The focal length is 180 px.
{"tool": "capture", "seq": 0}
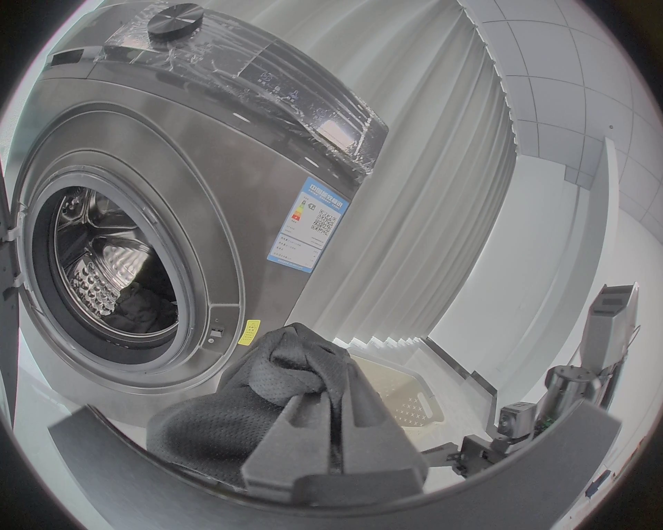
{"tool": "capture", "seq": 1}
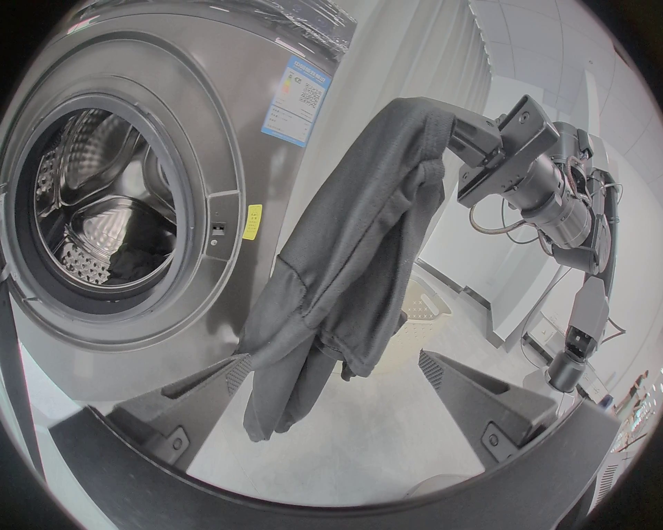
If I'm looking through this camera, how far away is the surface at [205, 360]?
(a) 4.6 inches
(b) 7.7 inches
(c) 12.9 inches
c
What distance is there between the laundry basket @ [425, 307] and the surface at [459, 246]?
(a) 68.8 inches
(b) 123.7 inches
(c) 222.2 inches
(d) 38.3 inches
a
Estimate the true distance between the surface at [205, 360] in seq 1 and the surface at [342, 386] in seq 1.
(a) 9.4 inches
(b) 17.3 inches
b
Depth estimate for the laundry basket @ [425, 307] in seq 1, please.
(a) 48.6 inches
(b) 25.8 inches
b
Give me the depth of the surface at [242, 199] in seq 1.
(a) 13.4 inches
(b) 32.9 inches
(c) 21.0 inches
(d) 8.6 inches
d
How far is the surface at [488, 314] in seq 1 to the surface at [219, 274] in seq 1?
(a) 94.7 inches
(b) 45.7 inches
a
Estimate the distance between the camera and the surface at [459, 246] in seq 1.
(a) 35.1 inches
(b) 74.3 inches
b
